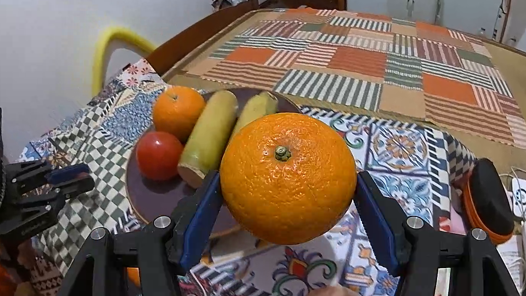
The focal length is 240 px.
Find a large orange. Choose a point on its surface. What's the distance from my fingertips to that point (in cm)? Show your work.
Where the fingertips would meet: at (288, 182), depth: about 12.9 cm
Large orange: at (288, 178), depth: about 9.3 cm
Forward = object depth - fingertip depth = 9.3 - 12.9 = -3.6 cm
Right of the fingertips: about 0.0 cm
Down from the fingertips: about -1.2 cm
Distance = sqrt(forward^2 + right^2 + down^2) = sqrt((-3.6)^2 + 0.0^2 + (-1.2)^2) = 3.8 cm
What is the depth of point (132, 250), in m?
0.06
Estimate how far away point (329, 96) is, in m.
0.61
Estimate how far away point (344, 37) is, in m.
0.89
